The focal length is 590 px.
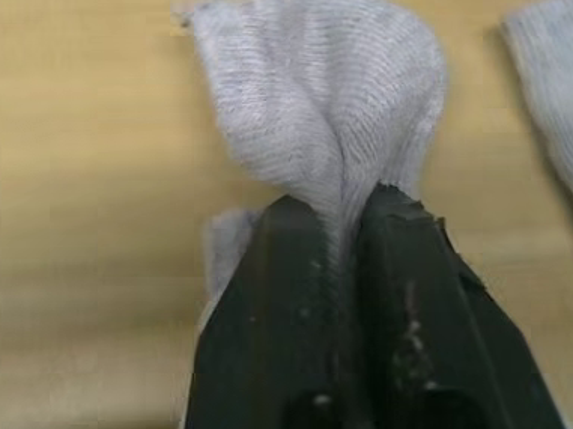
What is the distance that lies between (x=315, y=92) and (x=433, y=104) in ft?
0.07

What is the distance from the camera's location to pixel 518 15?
122 millimetres

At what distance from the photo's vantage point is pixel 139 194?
11.0cm

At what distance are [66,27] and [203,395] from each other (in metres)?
0.09

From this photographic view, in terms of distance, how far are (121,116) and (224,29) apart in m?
0.03

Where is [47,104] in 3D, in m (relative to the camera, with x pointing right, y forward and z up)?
(-0.048, 0.116, 0.022)

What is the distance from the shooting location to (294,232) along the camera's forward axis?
0.255 feet

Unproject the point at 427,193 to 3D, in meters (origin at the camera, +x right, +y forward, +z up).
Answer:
(0.025, 0.105, 0.004)

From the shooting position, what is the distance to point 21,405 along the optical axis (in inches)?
3.92

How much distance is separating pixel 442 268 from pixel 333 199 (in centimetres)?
2.1

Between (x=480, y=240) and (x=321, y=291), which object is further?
(x=480, y=240)

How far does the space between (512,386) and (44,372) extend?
0.08 meters

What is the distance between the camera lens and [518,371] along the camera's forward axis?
0.06m

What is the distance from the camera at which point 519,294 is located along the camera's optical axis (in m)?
0.10

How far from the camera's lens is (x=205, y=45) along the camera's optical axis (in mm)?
98

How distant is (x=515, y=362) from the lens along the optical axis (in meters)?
0.07

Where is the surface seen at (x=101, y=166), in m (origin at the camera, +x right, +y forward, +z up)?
(-0.035, 0.113, 0.009)

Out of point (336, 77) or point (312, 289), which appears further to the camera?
point (336, 77)

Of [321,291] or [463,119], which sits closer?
[321,291]

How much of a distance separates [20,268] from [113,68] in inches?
1.69

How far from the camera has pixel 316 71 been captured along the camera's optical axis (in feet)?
0.32
